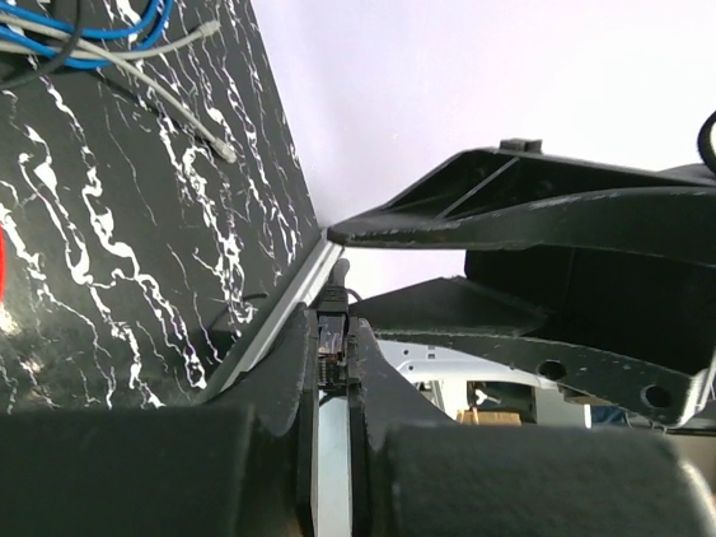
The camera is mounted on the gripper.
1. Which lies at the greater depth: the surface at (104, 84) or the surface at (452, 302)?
the surface at (104, 84)
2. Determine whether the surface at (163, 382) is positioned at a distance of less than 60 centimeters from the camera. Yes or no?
yes
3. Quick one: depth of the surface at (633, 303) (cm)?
17.4 centimeters
